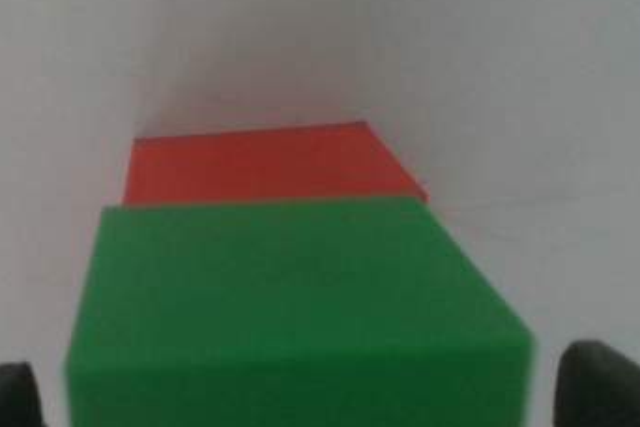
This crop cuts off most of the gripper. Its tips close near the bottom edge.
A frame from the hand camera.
Tell me whether the jaws would still fall short of the red cube at (266, 163) once pushed 0.03 metres along their axis. True or false?

true

What's the distance between the gripper's fingertips and the green cube at (296, 364)?

0.042 metres

How far do I need to slide sideways to line up with the red cube at (266, 163)?

left 0.006 metres

